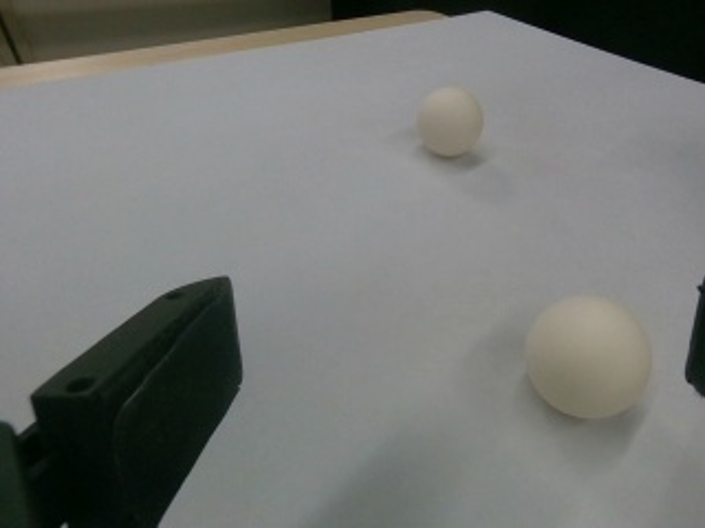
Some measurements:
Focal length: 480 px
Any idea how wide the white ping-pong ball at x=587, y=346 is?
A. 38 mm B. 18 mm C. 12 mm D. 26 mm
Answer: A
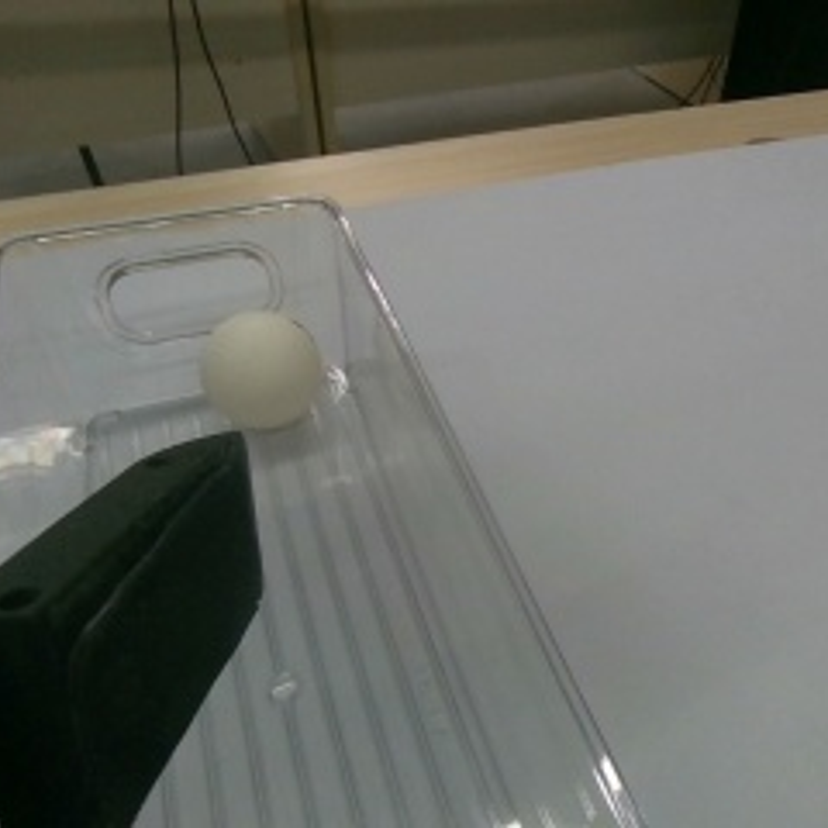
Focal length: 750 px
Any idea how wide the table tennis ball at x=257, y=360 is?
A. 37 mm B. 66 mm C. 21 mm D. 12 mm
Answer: A
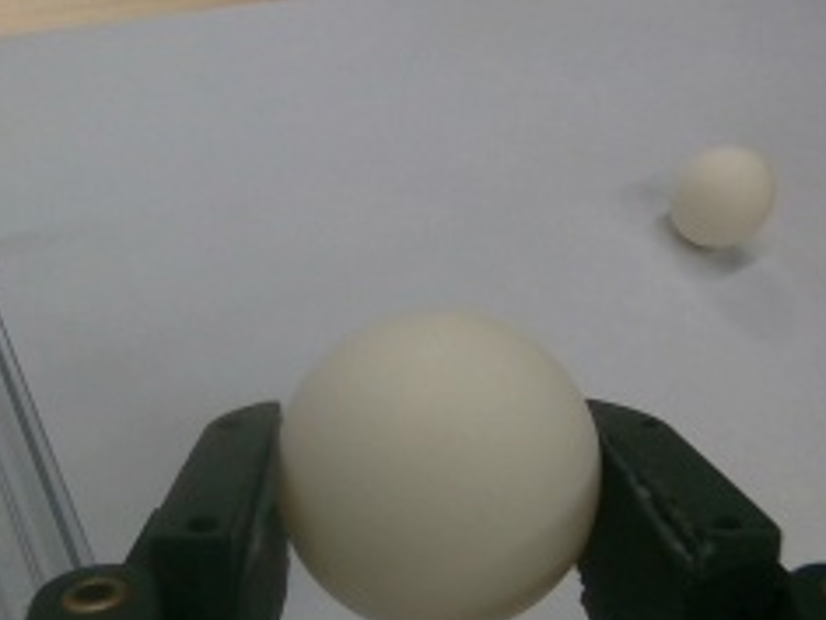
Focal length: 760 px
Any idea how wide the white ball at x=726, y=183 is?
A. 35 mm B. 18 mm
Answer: A
